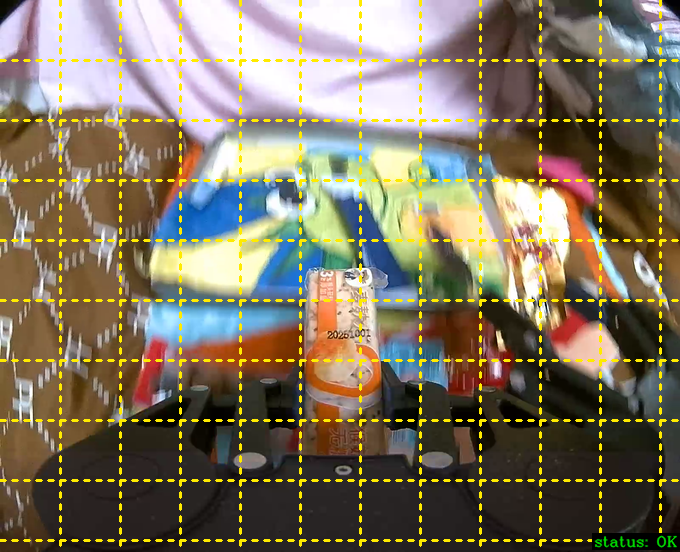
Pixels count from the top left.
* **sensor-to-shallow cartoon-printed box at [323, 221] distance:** 0.324 meters
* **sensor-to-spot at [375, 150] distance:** 0.394 meters
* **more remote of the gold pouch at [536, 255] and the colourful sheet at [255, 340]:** The colourful sheet
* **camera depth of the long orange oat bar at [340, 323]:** 0.141 meters
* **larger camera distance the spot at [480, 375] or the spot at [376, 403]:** The spot at [480, 375]
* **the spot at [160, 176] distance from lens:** 0.276 meters
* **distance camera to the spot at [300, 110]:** 0.368 meters
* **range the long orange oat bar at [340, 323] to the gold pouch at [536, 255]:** 0.126 meters
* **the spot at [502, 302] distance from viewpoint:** 0.159 meters
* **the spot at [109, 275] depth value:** 0.219 meters
